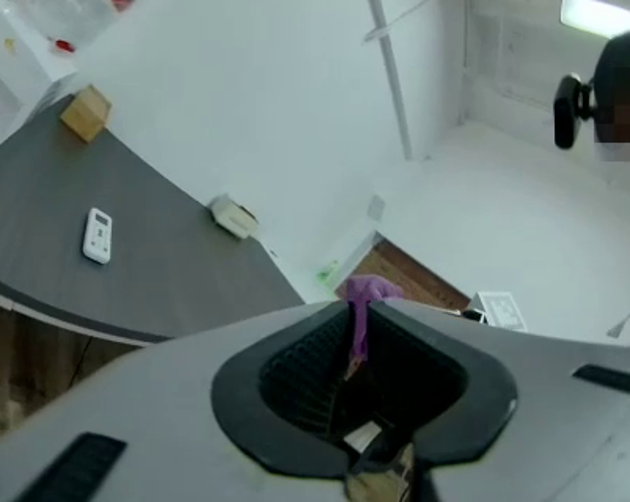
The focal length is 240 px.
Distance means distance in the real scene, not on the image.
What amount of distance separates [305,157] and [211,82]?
0.64 metres

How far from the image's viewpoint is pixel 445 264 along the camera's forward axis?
66.36 inches

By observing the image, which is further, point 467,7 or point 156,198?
point 467,7

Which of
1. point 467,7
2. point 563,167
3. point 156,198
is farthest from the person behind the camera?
point 563,167

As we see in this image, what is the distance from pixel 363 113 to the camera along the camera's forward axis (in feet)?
4.17

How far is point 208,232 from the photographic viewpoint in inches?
35.97

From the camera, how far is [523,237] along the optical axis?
1435 millimetres

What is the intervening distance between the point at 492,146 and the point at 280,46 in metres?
2.10

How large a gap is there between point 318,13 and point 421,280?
6.269 ft

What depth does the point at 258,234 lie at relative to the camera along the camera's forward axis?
1.42 meters

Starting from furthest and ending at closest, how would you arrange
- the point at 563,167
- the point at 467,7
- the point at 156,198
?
the point at 563,167 → the point at 467,7 → the point at 156,198

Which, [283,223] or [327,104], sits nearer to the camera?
[327,104]

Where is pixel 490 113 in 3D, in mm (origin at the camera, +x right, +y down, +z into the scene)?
(1716, -1266, 1647)

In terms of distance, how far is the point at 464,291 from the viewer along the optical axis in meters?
1.57

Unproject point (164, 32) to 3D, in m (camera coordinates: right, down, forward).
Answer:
(-0.564, -0.697, 0.534)

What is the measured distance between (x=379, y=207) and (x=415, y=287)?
725 millimetres

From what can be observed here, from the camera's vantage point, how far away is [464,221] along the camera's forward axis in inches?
66.70

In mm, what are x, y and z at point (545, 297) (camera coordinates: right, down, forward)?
(1604, 446, 1273)

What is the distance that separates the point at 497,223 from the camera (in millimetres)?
1560

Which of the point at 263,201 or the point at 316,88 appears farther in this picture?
the point at 263,201

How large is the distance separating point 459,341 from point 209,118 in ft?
3.53

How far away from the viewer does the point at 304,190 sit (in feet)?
4.64

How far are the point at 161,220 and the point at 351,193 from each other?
1327 mm
